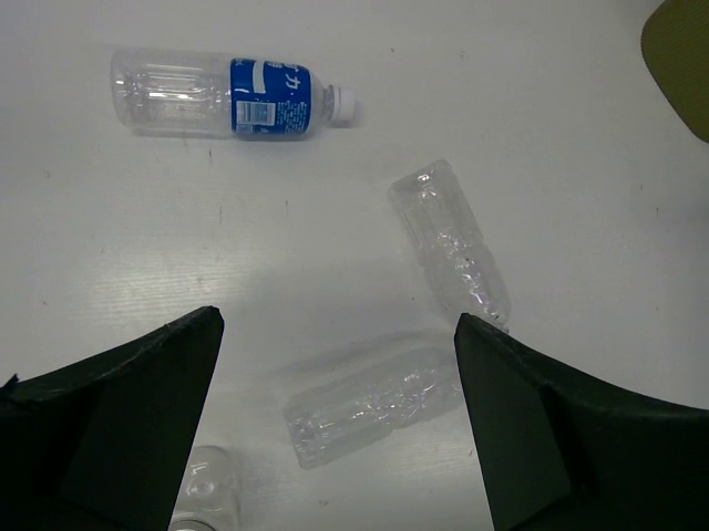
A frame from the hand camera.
How far away does the spot at pixel (142, 42) sit from the point where this was shot? Measure in mm. 405 millimeters
Tell me how far into the scene the spot at pixel (577, 95) sits, measured from the camera. Measure in mm. 514 millimeters
Does the spot at pixel (171, 243) lie beyond 300 millimeters of the camera? yes
Depth estimate for the spot at pixel (82, 138), please. Measure in mm. 391 millimeters
